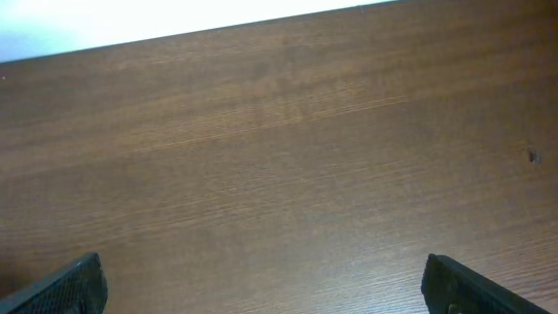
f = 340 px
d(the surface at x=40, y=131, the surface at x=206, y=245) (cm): 25
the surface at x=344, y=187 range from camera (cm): 41
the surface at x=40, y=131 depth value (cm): 39
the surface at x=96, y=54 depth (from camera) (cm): 42
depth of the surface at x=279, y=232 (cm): 40
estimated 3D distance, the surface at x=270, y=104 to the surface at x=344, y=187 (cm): 14
